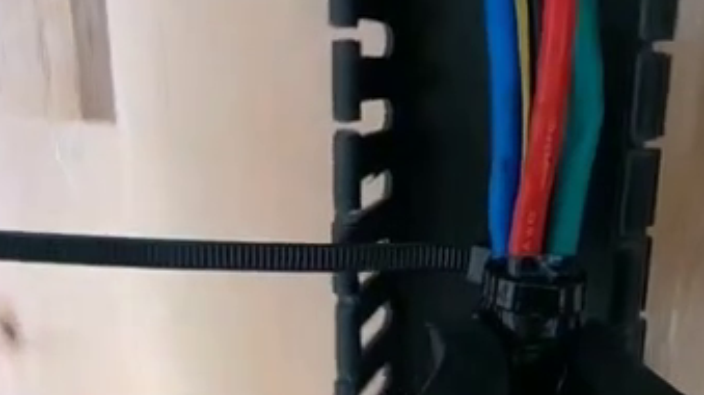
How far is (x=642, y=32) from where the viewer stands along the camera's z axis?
12.4 centimetres

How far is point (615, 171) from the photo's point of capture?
5.16 inches

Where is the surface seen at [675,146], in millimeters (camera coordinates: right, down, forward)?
(67, -11, 131)

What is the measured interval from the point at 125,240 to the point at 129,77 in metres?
0.038

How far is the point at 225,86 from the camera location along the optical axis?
0.539 feet

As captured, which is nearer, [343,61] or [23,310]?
[343,61]

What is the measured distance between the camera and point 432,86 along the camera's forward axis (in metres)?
0.142

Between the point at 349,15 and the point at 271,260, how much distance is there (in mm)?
56

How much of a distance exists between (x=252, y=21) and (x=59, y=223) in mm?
75

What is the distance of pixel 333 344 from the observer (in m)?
0.167

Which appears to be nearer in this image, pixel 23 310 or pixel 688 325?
pixel 688 325

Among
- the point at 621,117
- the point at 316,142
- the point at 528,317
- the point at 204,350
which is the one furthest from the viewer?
the point at 204,350

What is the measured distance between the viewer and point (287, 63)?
15.8 centimetres

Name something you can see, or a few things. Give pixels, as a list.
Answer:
- cables (532, 69)

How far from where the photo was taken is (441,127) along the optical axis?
0.143 metres

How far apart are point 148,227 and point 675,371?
0.131m

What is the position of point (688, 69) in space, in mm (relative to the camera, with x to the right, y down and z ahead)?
(68, -26, 128)

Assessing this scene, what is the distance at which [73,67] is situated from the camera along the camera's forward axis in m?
0.177
